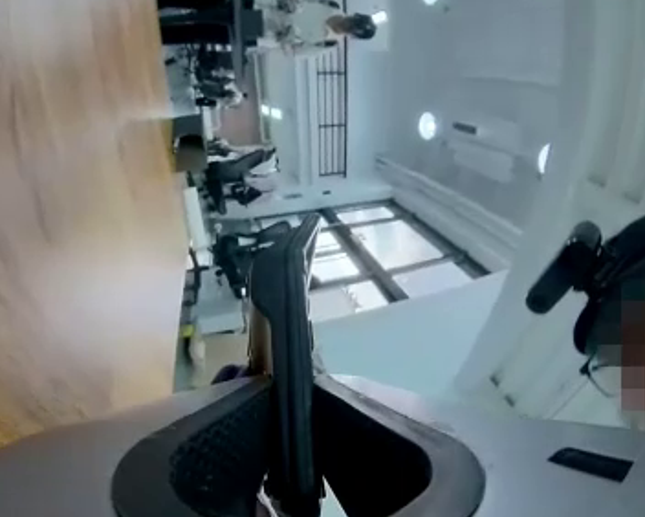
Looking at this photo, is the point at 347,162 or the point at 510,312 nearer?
the point at 510,312

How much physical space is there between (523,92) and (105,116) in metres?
5.808

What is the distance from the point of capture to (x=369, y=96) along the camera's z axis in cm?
605.2

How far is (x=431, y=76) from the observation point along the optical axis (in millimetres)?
5473

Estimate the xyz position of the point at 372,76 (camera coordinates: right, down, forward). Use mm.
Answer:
(1281, -4252, 5796)

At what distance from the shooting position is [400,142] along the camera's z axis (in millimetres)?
6664

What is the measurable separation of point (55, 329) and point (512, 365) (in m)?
2.909

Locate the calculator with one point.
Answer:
(290, 362)

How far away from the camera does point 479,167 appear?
4.924 meters

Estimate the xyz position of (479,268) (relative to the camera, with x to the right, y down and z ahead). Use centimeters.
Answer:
(270.8, 19.2, 458.1)

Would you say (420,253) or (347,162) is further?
(347,162)

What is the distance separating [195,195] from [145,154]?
1.031ft

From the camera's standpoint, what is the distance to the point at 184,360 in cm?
202.2

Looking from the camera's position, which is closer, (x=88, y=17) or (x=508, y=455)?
(x=88, y=17)

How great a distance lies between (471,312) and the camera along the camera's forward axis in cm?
329.2

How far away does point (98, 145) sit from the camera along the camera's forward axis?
0.217 meters

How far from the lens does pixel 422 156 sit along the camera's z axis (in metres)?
6.276

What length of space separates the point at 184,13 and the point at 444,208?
542.5 centimetres
